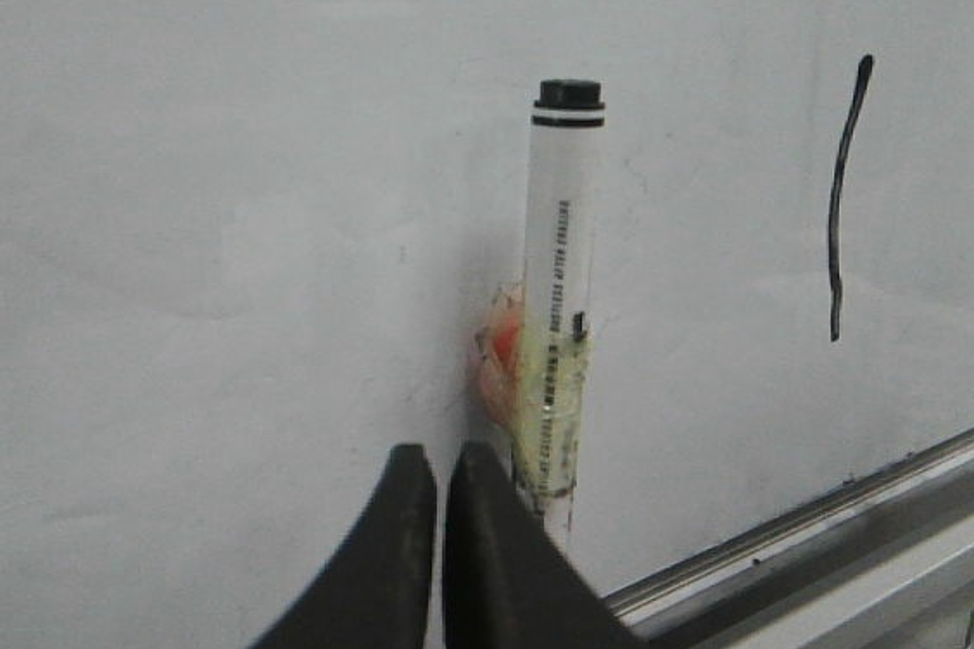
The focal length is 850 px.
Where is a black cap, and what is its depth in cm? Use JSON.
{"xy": [563, 94], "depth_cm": 17.3}
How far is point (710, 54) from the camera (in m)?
0.220
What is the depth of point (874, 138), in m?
0.261
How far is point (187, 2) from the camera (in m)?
0.156
